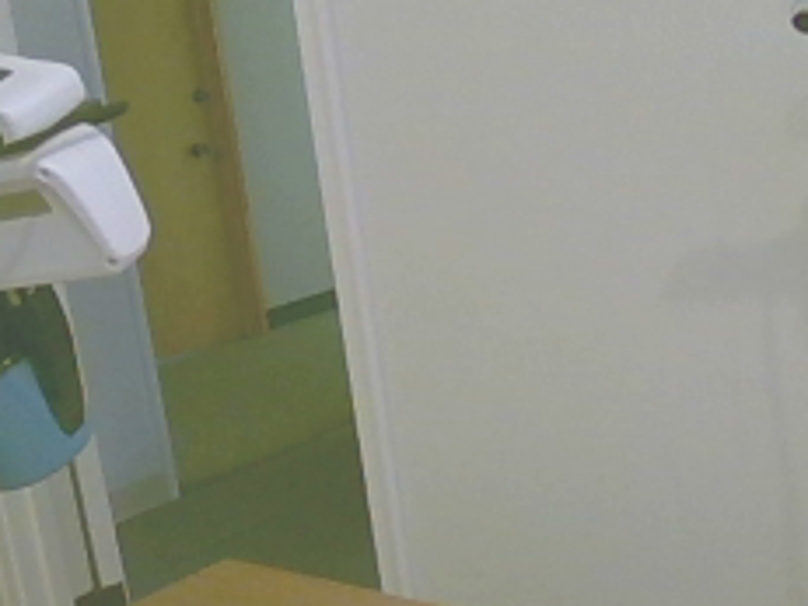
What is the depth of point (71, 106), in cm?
70.1
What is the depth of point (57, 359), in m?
0.782
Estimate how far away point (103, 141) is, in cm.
71.0
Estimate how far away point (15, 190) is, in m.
0.712
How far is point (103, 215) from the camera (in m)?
0.698
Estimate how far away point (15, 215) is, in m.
0.718
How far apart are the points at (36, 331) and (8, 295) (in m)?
0.024
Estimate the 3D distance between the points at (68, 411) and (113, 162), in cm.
16.0
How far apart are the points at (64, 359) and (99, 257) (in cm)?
9.7
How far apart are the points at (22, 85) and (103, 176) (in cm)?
5.8
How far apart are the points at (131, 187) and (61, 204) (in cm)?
3.8
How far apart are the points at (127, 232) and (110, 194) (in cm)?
2.2
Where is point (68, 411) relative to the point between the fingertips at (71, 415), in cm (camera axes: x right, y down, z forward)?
0.2, -0.2, -1.6
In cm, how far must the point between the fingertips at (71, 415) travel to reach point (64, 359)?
4.0
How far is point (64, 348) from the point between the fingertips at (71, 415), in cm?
4.5
